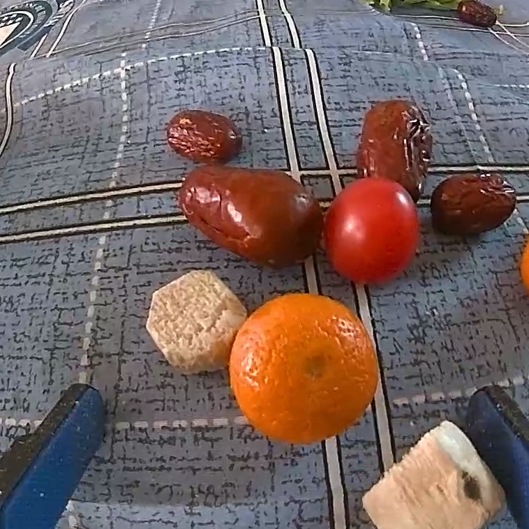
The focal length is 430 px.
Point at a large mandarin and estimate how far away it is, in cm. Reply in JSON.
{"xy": [303, 368], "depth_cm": 8.8}
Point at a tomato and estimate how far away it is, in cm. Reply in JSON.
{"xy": [372, 228], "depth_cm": 11.4}
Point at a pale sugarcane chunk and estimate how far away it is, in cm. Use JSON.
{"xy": [432, 500], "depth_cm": 7.2}
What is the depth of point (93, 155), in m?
0.165
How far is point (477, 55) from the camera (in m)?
0.204
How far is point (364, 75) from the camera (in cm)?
17.4
